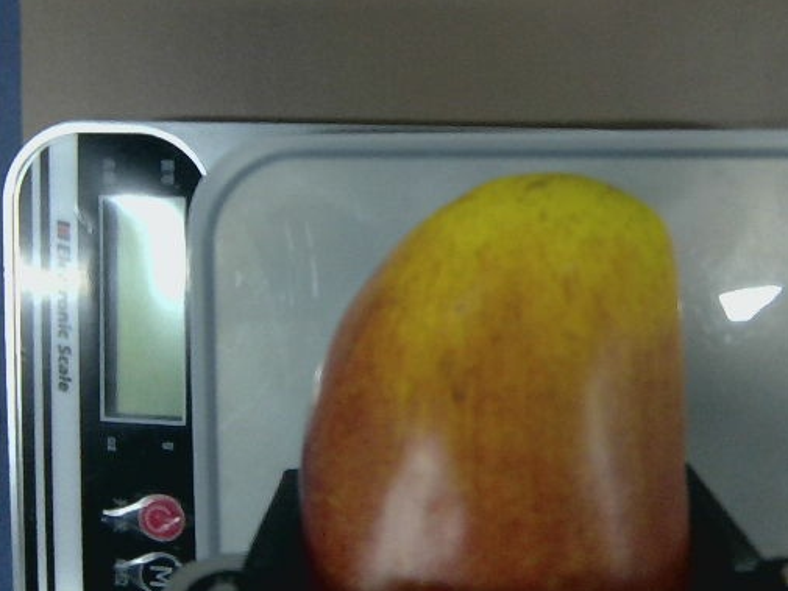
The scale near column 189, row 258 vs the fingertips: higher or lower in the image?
higher
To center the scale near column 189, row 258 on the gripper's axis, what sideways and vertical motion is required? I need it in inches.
2.9 in to the left and 1.9 in up
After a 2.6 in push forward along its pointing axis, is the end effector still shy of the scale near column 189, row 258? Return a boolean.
false
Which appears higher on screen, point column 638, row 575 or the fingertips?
the fingertips
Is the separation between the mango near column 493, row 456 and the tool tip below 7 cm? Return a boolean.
true
